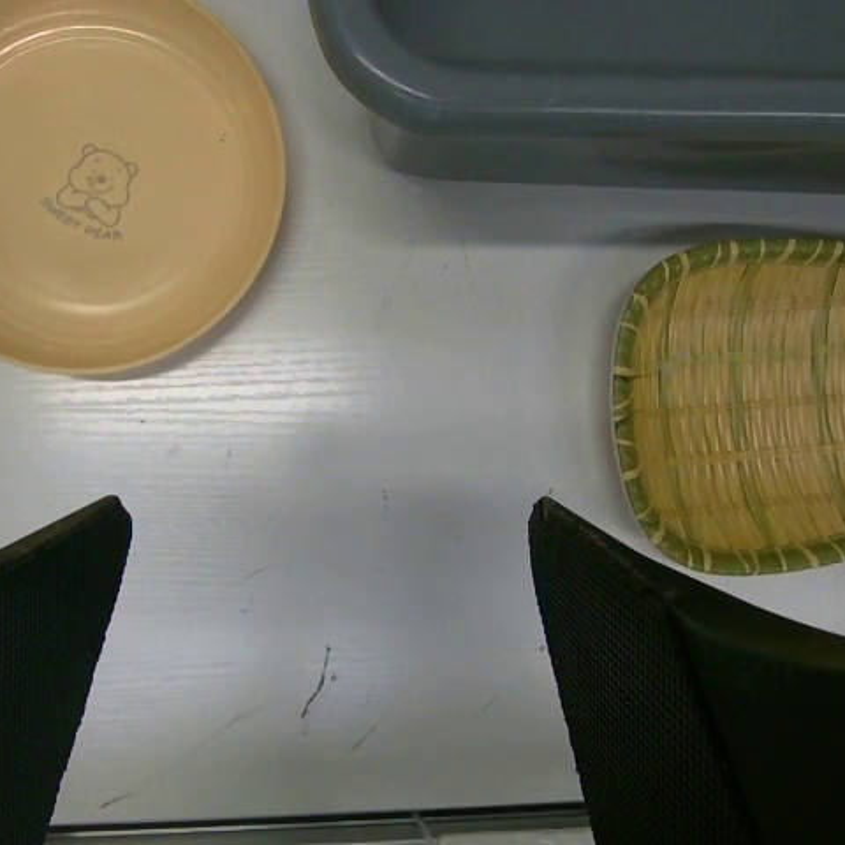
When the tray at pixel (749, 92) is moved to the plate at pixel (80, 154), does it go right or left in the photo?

left

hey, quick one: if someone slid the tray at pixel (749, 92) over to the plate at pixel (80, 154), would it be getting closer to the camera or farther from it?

farther

